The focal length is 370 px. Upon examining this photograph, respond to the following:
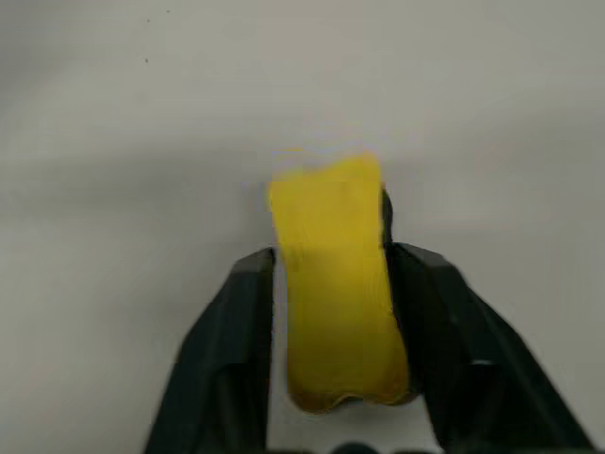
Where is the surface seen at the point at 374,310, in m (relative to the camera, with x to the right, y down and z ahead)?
(0.018, 0.019, 0.085)

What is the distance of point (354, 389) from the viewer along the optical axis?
0.255ft

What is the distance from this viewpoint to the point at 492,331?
6.6 centimetres

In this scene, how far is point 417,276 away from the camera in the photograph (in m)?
0.083

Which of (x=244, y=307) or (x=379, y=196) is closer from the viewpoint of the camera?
(x=244, y=307)

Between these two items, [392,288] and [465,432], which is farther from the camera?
[392,288]

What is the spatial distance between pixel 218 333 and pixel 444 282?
0.147 feet

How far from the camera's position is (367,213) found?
0.310 feet

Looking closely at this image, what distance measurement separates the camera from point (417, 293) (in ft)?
0.266

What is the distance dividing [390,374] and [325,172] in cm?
5.1

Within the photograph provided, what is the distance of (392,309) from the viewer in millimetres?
87

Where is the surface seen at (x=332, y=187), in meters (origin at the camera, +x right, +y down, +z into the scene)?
(0.009, -0.010, 0.097)

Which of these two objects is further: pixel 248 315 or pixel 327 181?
pixel 327 181

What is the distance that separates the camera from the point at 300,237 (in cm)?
9.4

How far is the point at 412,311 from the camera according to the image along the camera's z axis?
83 mm

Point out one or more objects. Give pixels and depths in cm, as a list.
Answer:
- eraser (337, 274): 8.8 cm

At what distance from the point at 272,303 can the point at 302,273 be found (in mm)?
12
